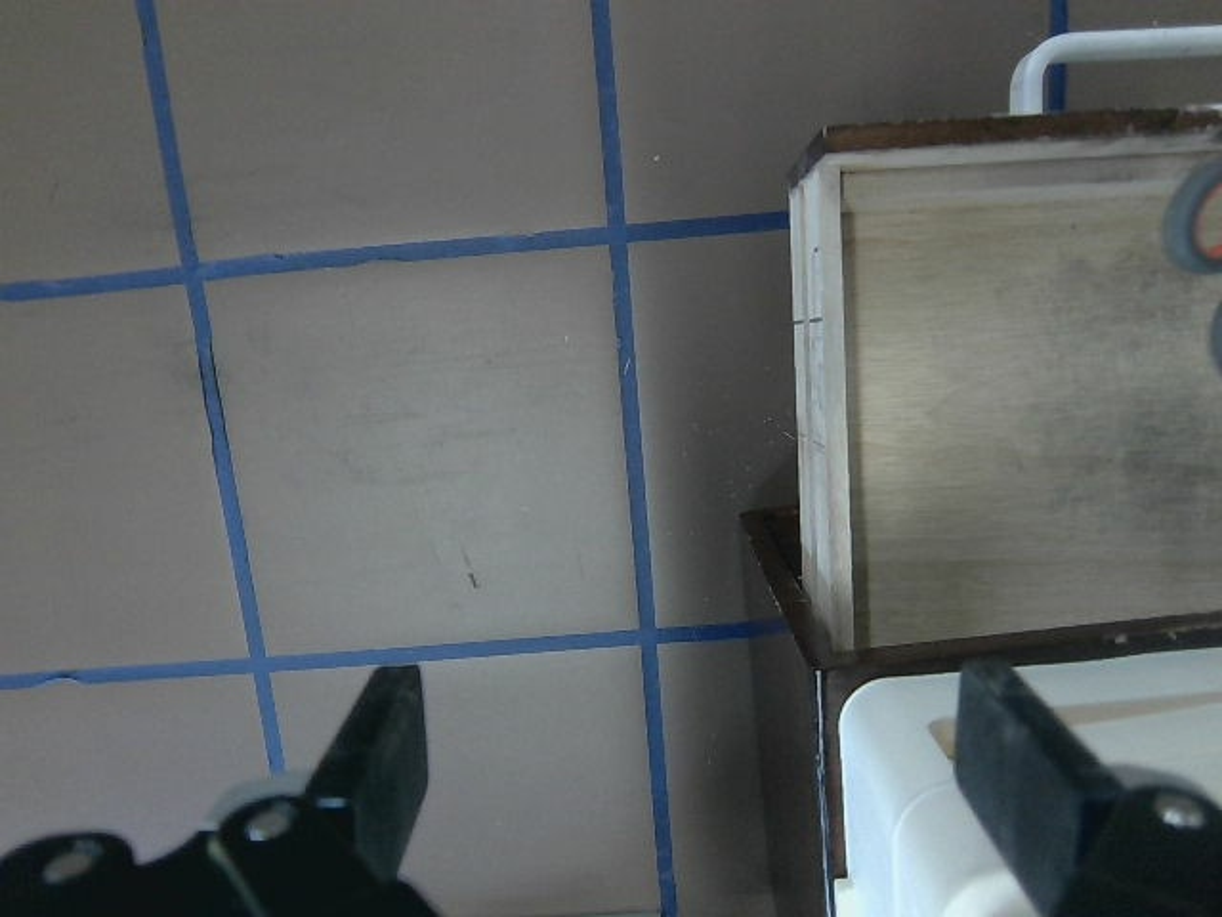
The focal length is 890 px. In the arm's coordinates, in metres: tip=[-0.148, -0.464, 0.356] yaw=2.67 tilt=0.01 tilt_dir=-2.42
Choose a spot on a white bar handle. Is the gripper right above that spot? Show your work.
White bar handle: at (1186, 39)
Where the gripper would land: (658, 402)
Gap right in the picture ≈ 0.199 m
Gap up in the picture ≈ 0.156 m
Picture right, in the arm's axes = (cos(yaw), sin(yaw)) = (cos(2.67), sin(2.67)) = (-0.891, 0.454)
Picture up, in the arm's axes = (-sin(yaw), cos(yaw)) = (-0.454, -0.891)
Move = gap right × picture right + gap up × picture up = 0.199 × (-0.891, 0.454) + 0.156 × (-0.454, -0.891) = (-0.248, -0.049) m
Goal = tip + move = (-0.148, -0.464) + (-0.248, -0.049) = (-0.396, -0.513) m
Length of the move = √((-0.248)² + (-0.049)²) = 0.253 m
Lined up (within 0.02 m)? 0.253 ≥ 0.02, so no
